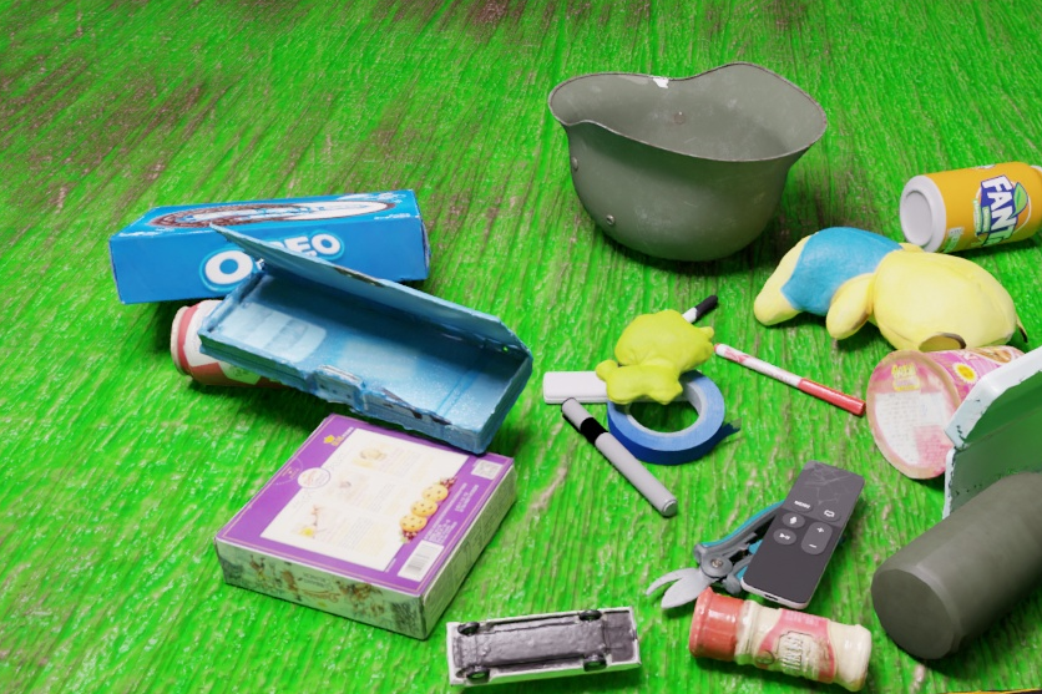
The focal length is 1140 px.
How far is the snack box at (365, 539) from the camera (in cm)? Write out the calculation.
Opposite edges: (223, 577), (513, 462)
Actual size ~ 20.9 cm
Apparent size = sqrt((513 - 223)**2 + (577 - 462)**2) = 312 px
Distance from the camera = focal length * actual size / apparent size = 1140 * 20.9 / 312 = 76.4 cm
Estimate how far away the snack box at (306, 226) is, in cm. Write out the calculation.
Opposite edges: (110, 256), (426, 236)
Actual size ~ 27.1 cm
Apparent size = sqrt((426 - 110)**2 + (256 - 236)**2) = 317 px
Distance from the camera = focal length * actual size / apparent size = 1140 * 27.1 / 317 = 97.5 cm
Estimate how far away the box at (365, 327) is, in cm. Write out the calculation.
Opposite edges: (224, 298), (518, 395)
Actual size ~ 21.7 cm
Apparent size = sqrt((518 - 224)**2 + (395 - 298)**2) = 310 px
Distance from the camera = focal length * actual size / apparent size = 1140 * 21.7 / 310 = 79.8 cm
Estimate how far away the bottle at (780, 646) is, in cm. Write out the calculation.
Opposite edges: (691, 621), (869, 661)
Actual size ~ 11.2 cm
Apparent size = sqrt((869 - 691)**2 + (661 - 621)**2) = 182 px
Distance from the camera = focal length * actual size / apparent size = 1140 * 11.2 / 182 = 70.2 cm
